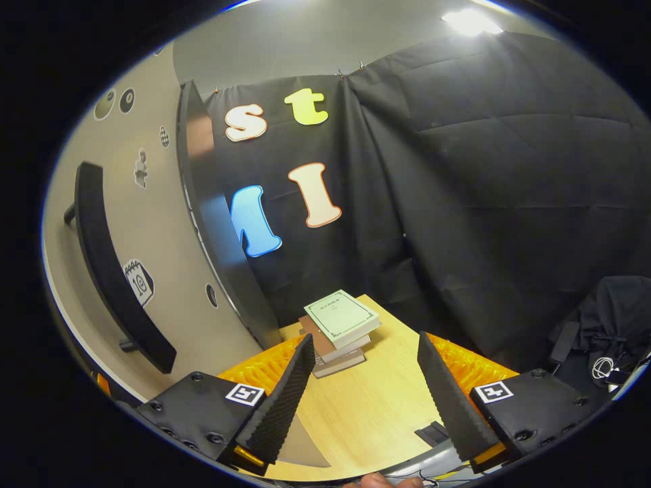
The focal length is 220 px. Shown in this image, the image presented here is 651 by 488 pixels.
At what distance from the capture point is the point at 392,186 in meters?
0.826

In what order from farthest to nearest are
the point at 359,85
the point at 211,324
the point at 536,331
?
the point at 359,85, the point at 536,331, the point at 211,324

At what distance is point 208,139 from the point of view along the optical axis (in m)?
0.508

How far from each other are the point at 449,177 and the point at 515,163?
9.92 inches

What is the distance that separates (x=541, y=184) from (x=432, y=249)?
19.69 inches

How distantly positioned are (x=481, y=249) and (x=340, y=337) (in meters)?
0.573

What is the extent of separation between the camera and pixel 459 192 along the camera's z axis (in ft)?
2.047

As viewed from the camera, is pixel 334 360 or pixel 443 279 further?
pixel 443 279

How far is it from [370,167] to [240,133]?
1.998ft

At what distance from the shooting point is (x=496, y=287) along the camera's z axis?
58.3cm

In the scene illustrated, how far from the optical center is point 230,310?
0.358 metres

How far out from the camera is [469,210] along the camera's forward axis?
23.98 inches

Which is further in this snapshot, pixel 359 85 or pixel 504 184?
pixel 359 85

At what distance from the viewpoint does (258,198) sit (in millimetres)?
818

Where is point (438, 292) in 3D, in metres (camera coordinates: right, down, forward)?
(0.452, 0.226, 0.771)

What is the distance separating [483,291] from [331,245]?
66.0cm

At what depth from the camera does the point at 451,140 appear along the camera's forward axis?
0.589 metres

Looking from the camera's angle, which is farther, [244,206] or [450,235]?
[244,206]

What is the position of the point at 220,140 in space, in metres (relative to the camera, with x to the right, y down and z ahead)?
(-0.466, -0.487, 0.745)

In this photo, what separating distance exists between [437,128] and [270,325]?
3.049 ft

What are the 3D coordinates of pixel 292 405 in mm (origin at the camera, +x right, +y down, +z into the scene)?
(-23, 96, 84)

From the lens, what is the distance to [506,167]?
1.519 feet

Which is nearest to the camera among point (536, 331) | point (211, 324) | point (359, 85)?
point (211, 324)
